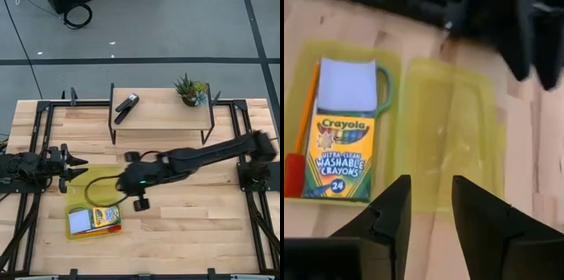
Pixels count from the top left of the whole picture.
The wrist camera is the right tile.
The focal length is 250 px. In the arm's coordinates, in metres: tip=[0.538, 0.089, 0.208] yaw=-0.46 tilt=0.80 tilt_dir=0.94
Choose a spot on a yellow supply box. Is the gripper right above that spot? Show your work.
Yellow supply box: pixel (387, 159)
Where the gripper would land: (388, 229)
Error right in the image ≈ -0.006 m
Error up in the image ≈ 0.085 m
Image right, in the arm's axes = (cos(yaw), sin(yaw)) = (cos(-0.46), sin(-0.46)) = (0.896, -0.444)
Image up, in the arm's axes = (-sin(yaw), cos(yaw)) = (0.444, 0.896)
Move = error right × image right + error up × image up = -0.006 × (0.896, -0.444) + 0.085 × (0.444, 0.896) = (0.032, 0.079) m
Goal = tip + move = (0.538, 0.089) + (0.032, 0.079) = (0.570, 0.168) m
Distance to move = √(0.032² + 0.079²) = 0.085 m
Lined up (within 0.02 m)? 0.085 ≥ 0.02, so no
